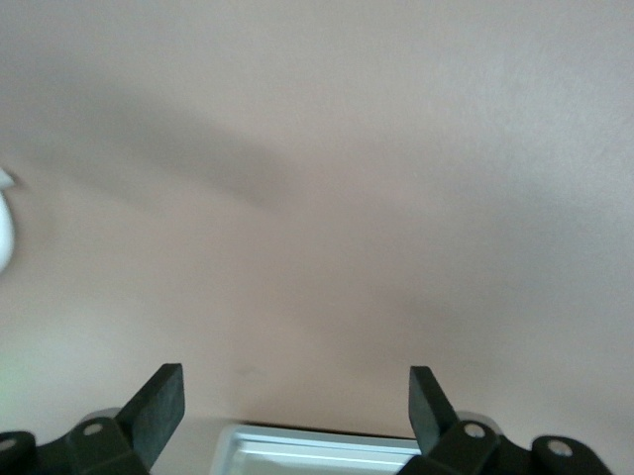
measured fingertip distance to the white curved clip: 305 mm.
